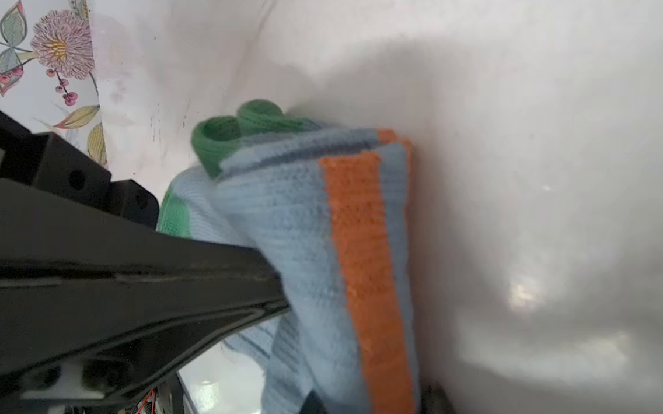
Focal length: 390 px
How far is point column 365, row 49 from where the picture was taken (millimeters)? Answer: 94
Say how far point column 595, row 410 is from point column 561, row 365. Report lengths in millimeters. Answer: 8
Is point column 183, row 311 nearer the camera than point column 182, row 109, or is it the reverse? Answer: point column 183, row 311
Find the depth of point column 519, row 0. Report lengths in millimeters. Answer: 60
